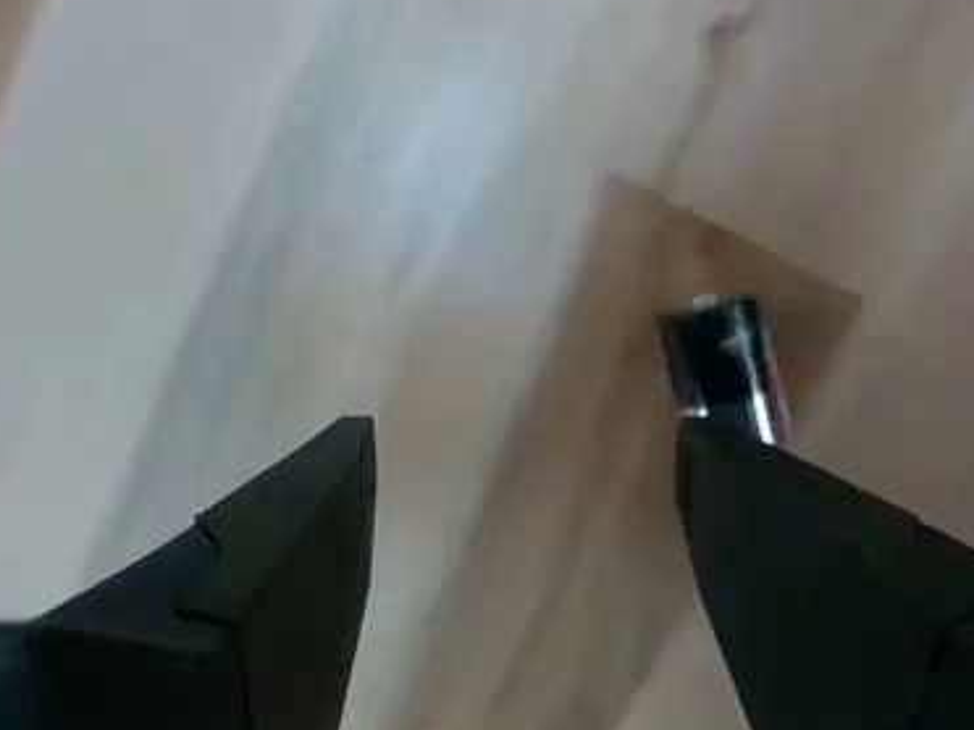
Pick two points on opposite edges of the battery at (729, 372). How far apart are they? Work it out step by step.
Physical size ≈ 1.4 cm
Endpoints: (673, 386), (776, 362)
Size in pixels = √((776 − 673)² + (386 − 362)²) = 106 px
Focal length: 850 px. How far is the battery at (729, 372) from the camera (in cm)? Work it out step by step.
Depth = focal length × physical size ÷ size in pixels = 850 × 1.4 ÷ 106 = 11.2 cm
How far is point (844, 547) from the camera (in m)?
0.068
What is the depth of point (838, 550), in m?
0.068
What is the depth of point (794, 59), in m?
0.115
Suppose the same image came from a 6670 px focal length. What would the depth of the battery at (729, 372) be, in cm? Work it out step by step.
Depth = focal length × physical size ÷ size in pixels = 6670 × 1.4 ÷ 106 = 88.1 cm
